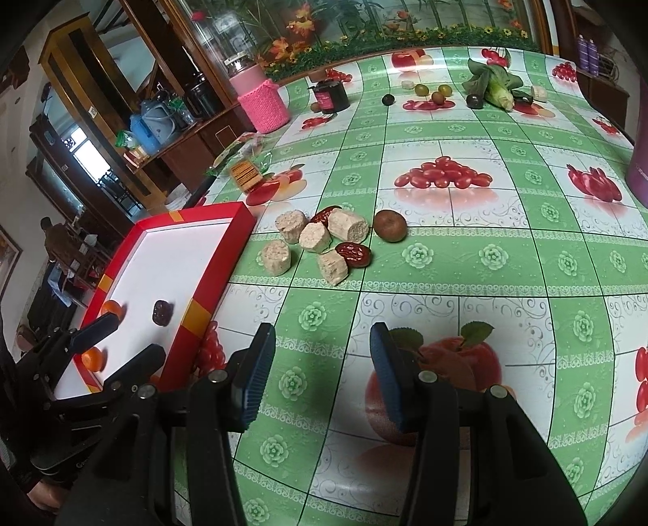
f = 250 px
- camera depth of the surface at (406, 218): 193 mm
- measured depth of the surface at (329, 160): 292 mm
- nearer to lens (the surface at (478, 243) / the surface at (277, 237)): The surface at (478, 243)
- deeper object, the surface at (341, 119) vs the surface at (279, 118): The surface at (279, 118)
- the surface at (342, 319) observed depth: 163 mm
